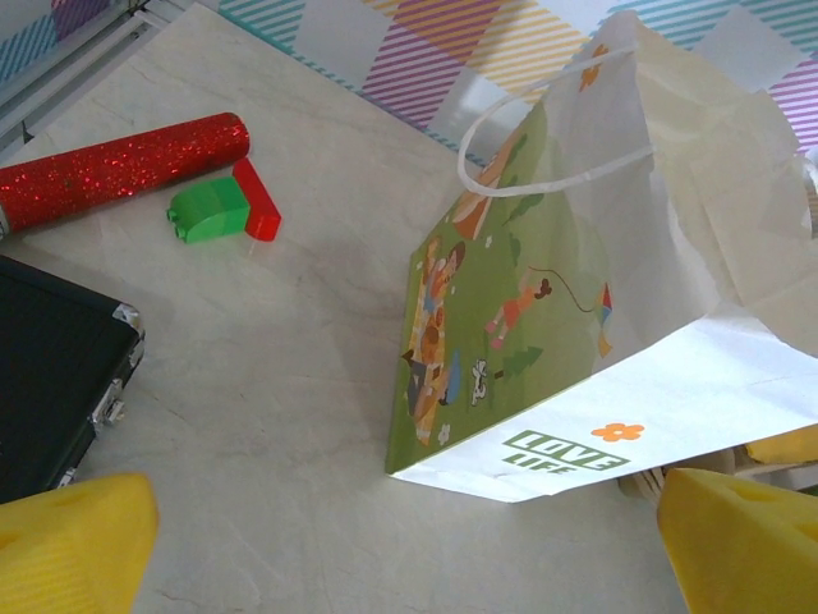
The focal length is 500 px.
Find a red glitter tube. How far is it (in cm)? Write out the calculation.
Location: (122, 168)
Edges: (117, 140), (131, 195)
Span in pixels = sqrt((131 - 117)**2 + (195 - 140)**2) = 57 px
Actual span ~ 3.9 cm
Depth = focal length * actual span / span in pixels = 500 * 3.9 / 57 = 34.2 cm
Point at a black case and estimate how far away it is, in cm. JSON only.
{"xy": [51, 371], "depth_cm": 24.7}
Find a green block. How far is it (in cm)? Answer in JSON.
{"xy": [211, 209], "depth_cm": 37.4}
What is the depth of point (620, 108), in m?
0.226
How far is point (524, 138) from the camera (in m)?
0.325
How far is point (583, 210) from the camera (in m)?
0.240
